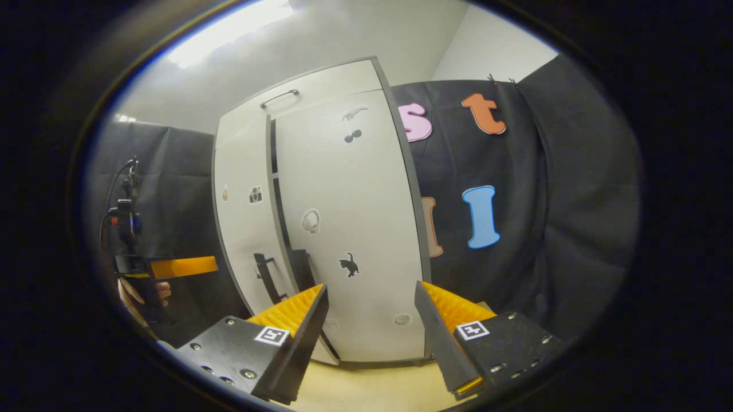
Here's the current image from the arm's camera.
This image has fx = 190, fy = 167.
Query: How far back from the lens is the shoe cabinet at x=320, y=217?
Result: Estimated at 35.4 cm.
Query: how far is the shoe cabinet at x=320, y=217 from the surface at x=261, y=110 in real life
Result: Close to 38.0 cm.
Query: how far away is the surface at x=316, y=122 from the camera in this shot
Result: Its depth is about 34.6 cm.
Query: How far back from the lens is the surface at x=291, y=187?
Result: About 36.1 cm from the camera.
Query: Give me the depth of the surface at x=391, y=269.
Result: 33.7 cm, roughly.
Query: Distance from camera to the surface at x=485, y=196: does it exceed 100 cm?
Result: no
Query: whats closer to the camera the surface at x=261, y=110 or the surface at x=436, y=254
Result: The surface at x=261, y=110 is closer.
